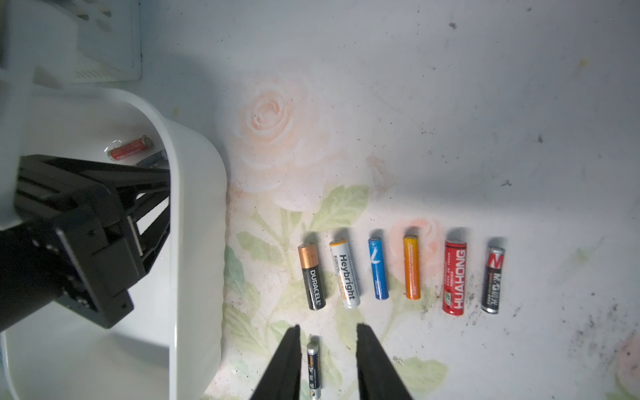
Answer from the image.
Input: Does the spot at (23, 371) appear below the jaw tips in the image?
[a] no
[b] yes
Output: b
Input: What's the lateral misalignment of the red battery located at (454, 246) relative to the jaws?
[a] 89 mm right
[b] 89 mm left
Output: a
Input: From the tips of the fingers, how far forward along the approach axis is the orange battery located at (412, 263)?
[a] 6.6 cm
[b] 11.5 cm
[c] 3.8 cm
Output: a
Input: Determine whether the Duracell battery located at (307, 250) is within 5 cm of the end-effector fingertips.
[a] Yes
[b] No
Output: b
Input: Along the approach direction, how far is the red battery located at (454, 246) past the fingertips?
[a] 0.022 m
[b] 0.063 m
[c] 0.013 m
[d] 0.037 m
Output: b
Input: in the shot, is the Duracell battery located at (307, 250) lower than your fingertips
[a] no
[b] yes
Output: a
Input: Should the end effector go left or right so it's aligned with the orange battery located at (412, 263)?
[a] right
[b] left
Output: a
